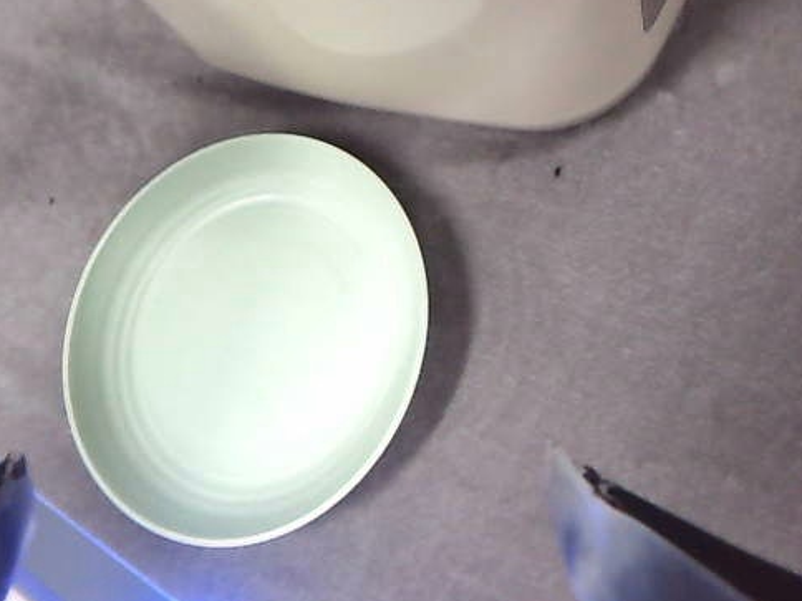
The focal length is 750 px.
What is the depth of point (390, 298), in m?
0.337
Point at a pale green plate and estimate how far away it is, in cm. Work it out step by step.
Pixel: (247, 325)
Opposite edges: (150, 529), (339, 151)
Span in the image = sqrt((339 - 150)^2 + (529 - 151)^2) = 423 px
Actual span ≈ 19.7 cm
Distance = focal length * actual span / span in the image = 750 * 19.7 / 423 = 34.9 cm
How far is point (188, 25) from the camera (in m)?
0.357
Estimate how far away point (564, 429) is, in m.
0.298
